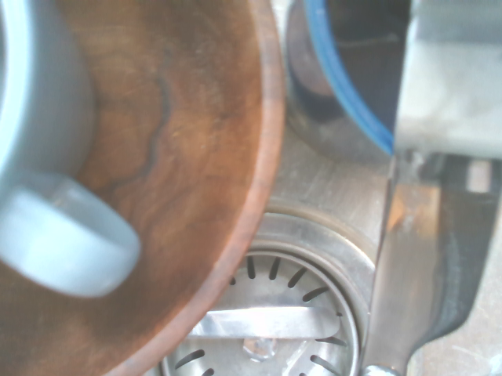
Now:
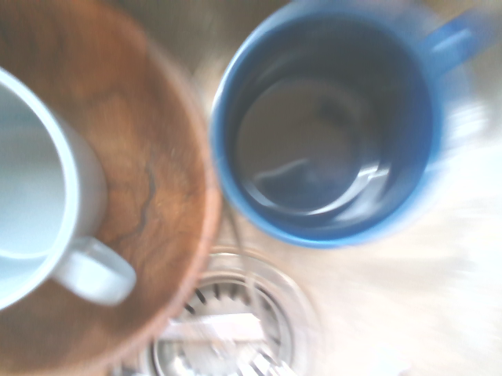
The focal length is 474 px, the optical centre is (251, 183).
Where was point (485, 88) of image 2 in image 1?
out of view
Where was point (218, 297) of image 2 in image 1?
[252, 276]
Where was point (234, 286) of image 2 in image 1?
[277, 260]
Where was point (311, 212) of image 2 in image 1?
hidden
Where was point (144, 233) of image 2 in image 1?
[152, 179]
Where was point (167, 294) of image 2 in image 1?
[189, 273]
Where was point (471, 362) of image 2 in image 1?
out of view
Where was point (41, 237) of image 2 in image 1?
out of view
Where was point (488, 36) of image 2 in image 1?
out of view
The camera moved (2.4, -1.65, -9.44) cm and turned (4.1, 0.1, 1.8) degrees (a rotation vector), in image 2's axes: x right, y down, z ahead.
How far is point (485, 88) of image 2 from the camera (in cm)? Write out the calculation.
In image 1: out of view, so can't triangulate
Depth ≈ 27.7 cm
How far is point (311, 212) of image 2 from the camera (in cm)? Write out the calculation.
In image 1: hidden, so can't triangulate
Depth ≈ 26.1 cm
